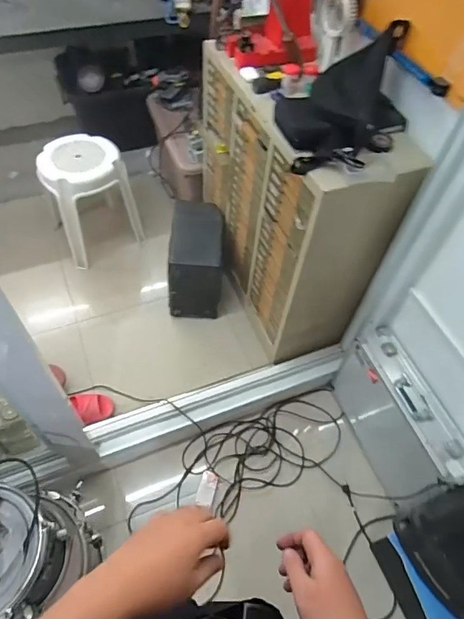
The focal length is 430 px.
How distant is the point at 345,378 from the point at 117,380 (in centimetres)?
90.6

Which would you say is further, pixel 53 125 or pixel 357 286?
pixel 53 125

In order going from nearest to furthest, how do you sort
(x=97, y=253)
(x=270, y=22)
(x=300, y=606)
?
(x=300, y=606)
(x=270, y=22)
(x=97, y=253)

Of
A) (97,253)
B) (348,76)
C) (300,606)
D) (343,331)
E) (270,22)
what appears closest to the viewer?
(300,606)

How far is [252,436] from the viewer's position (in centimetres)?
161.2

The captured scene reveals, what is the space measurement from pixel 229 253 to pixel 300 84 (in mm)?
728

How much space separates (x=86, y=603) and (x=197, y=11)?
2140 millimetres

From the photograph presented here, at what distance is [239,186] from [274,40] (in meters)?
0.461

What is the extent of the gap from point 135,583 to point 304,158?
3.092 feet

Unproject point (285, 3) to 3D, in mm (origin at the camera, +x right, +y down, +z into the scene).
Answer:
(163, -931, 1301)

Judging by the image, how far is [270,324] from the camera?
5.222 ft

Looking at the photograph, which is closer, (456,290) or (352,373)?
(456,290)

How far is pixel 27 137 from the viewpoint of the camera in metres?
2.382

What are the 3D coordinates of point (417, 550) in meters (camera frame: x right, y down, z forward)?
(0.486, 0.631, 1.121)

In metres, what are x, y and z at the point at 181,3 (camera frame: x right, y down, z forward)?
(-0.220, -1.343, 1.876)

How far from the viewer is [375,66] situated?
3.565ft

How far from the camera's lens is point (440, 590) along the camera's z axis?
1074mm

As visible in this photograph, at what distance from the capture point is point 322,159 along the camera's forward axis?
1082 millimetres

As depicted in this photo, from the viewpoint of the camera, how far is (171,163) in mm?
2075

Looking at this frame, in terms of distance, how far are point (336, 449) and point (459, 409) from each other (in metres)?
0.510

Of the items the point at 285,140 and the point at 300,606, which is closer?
the point at 300,606

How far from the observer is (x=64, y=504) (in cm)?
117.3

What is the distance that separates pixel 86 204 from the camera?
82.97 inches
